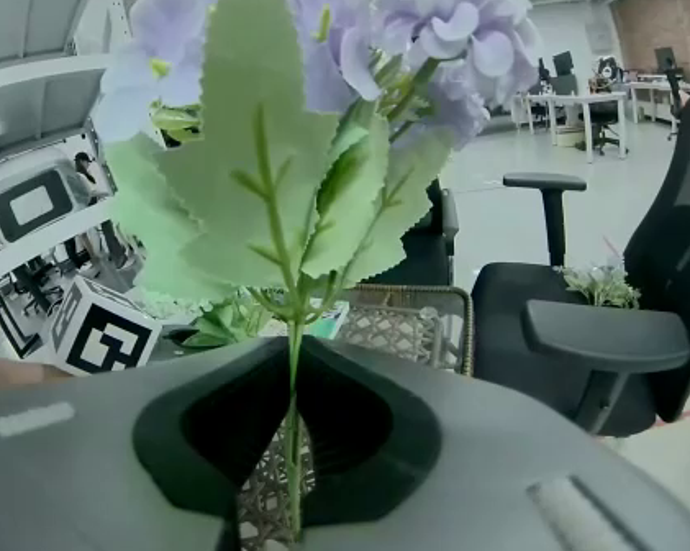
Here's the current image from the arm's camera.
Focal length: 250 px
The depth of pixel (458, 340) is 412 mm.
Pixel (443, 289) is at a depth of 502 mm.
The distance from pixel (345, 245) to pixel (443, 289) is 456 mm.
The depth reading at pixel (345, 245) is 93 mm.
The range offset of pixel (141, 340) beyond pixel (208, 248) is 82 mm.
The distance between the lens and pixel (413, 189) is 99 mm.
